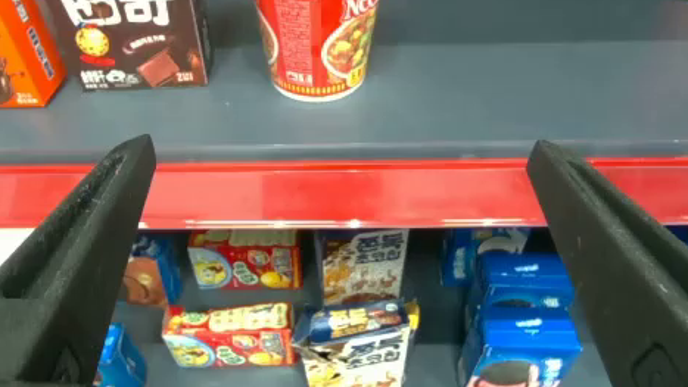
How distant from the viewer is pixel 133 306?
25.38 inches

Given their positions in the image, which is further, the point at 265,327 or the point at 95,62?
the point at 265,327

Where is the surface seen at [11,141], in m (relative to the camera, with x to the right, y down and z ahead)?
(-0.202, -0.031, 0.281)

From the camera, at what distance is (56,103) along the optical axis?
312 millimetres

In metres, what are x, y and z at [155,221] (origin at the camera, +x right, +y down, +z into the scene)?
(-0.111, 0.016, 0.281)

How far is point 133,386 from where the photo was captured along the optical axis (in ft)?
1.865

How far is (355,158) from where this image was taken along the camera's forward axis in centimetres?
28.7

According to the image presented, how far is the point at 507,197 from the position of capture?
0.954ft

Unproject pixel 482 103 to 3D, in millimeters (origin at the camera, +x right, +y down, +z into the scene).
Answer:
(88, -58, 323)

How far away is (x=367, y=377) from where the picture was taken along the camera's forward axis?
0.539 meters

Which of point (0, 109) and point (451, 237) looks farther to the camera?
point (451, 237)

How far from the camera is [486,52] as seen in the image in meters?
0.372

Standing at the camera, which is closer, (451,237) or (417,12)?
(417,12)

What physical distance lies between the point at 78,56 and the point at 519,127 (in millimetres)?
282

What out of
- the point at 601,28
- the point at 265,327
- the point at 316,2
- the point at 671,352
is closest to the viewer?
the point at 671,352

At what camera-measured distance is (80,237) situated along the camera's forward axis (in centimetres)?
9.1

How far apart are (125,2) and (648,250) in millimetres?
292

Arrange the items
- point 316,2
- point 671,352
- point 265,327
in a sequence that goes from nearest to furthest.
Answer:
point 671,352
point 316,2
point 265,327

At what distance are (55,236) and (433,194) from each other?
22.1 centimetres

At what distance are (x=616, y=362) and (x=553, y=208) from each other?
37 millimetres

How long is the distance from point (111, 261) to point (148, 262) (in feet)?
1.723

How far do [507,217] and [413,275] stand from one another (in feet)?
1.385

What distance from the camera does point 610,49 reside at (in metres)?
0.382
